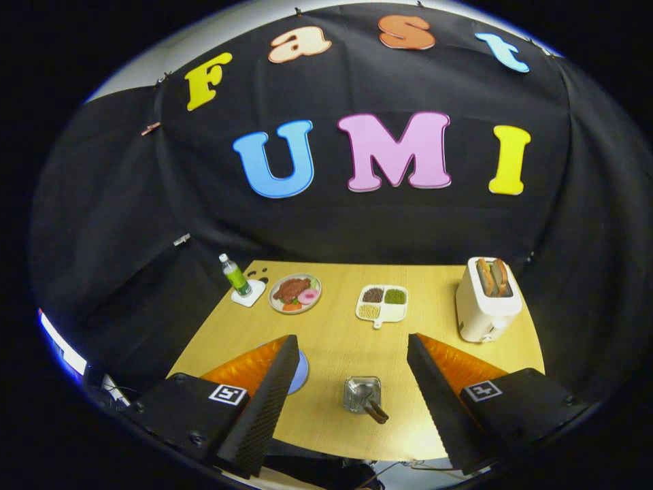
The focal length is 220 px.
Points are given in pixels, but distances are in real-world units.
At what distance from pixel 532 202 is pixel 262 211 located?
1113 mm

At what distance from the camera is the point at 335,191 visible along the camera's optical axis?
0.784 meters

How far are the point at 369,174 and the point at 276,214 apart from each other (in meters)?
0.423

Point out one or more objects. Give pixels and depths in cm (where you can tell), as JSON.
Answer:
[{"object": "holder", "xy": [362, 394], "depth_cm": 36.3}, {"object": "plate", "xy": [298, 372]}, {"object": "table", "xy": [335, 333], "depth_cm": 61.2}]

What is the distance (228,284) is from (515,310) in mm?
1359

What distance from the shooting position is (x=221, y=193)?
92.0cm

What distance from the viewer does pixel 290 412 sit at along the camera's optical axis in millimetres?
384

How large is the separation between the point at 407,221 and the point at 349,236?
0.777 ft

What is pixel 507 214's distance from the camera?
0.629m

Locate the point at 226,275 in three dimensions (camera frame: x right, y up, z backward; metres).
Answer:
(-0.388, -0.131, -0.796)

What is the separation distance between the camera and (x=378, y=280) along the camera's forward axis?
0.790 meters

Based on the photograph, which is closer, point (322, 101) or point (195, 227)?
point (322, 101)

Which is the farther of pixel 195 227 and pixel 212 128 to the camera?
pixel 195 227

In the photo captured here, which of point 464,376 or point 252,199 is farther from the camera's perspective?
point 252,199

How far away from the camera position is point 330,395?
418 mm

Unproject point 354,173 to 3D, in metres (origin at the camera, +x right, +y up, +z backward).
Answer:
(0.090, 0.281, -0.719)

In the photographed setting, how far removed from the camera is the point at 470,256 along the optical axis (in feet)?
2.581

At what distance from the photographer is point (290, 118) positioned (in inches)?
25.28
